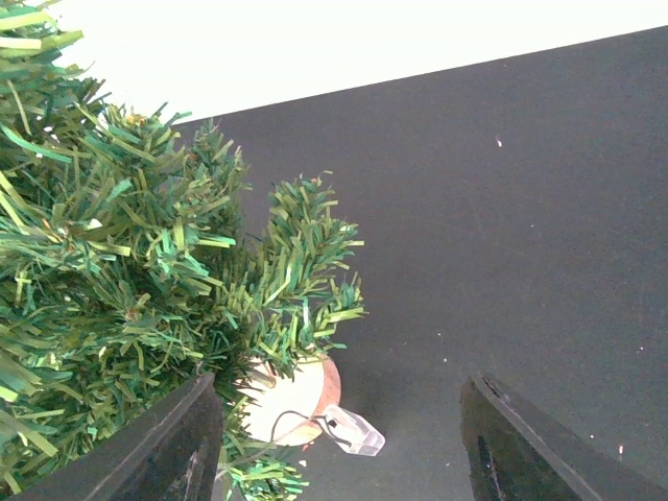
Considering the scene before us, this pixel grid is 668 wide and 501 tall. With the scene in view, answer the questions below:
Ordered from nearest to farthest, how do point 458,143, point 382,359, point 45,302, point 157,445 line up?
point 157,445 → point 45,302 → point 382,359 → point 458,143

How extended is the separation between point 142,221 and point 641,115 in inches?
19.41

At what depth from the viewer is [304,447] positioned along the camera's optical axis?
36.3 cm

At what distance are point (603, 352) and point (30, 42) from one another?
0.393 metres

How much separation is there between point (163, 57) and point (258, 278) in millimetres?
499

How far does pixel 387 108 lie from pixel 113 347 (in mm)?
464

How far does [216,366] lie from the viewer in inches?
7.90

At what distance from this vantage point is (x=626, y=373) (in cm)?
31.3

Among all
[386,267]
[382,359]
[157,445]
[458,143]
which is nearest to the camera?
[157,445]

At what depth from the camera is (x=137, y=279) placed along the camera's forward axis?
0.466ft

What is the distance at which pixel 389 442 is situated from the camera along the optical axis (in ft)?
1.125

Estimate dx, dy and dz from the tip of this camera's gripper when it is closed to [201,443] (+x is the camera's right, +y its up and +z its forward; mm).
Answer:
(-29, -6, -13)

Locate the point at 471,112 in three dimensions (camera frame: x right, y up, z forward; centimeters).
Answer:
(16.8, 16.6, 48.4)

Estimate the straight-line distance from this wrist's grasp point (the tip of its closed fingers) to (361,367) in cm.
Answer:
29.6

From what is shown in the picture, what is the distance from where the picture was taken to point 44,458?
0.130 meters

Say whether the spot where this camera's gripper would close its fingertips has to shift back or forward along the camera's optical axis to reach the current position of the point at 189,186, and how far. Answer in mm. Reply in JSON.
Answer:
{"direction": "forward", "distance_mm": 37}

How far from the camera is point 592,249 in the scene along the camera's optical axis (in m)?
0.366

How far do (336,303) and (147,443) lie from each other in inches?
4.68

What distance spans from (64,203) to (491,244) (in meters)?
0.373

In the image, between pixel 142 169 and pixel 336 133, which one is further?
pixel 336 133

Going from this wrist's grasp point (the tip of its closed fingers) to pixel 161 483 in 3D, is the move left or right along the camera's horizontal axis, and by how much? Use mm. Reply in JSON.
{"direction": "left", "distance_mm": 30}

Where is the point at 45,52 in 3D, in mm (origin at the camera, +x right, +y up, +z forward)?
(-70, 49, 100)

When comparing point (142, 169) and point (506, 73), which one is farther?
point (506, 73)

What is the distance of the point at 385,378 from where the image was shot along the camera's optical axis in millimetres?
370

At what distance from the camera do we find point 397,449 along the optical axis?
13.33 inches

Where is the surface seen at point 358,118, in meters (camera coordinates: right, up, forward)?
(0.038, 0.176, 0.539)

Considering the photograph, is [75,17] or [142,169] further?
[75,17]
